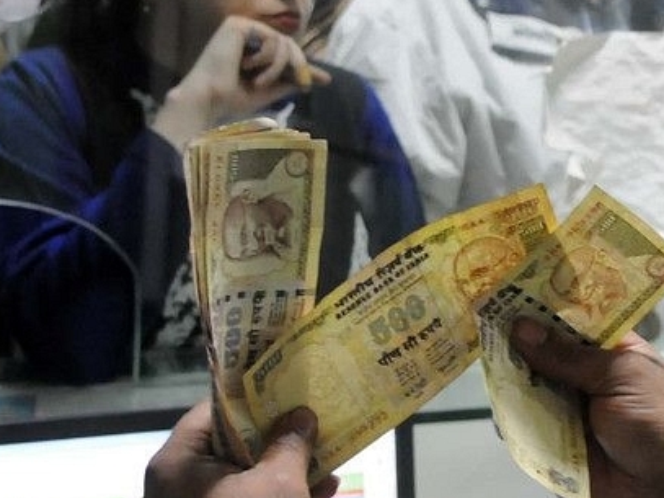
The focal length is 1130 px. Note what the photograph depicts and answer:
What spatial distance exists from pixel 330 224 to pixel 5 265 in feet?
0.79

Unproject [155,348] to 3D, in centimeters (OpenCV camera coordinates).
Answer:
(-13, 8, 86)

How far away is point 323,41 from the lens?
33.4 inches

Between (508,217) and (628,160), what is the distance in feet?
1.31

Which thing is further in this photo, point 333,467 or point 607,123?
point 607,123

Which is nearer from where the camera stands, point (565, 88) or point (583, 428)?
point (583, 428)

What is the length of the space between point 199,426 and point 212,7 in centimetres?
35

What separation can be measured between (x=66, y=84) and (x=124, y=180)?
0.08 metres

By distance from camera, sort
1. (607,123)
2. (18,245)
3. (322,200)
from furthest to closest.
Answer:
(607,123) → (18,245) → (322,200)

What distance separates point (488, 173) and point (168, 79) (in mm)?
269

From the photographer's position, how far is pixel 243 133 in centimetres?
56

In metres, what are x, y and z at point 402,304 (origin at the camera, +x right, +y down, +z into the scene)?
(0.04, 0.03, 0.61)

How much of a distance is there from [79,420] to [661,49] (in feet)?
1.92

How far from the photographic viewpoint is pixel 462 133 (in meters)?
0.90

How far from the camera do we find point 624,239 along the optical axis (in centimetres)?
63

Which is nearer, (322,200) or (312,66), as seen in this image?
(322,200)

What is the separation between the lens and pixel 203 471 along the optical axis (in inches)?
22.2

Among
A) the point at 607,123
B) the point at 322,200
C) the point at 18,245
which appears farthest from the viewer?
the point at 607,123

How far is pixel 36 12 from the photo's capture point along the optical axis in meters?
0.77

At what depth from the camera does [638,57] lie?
3.17 feet

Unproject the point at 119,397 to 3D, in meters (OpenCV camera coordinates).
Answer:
(-0.16, 0.11, 0.83)

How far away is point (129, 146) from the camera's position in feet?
2.68

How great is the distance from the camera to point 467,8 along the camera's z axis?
89 cm
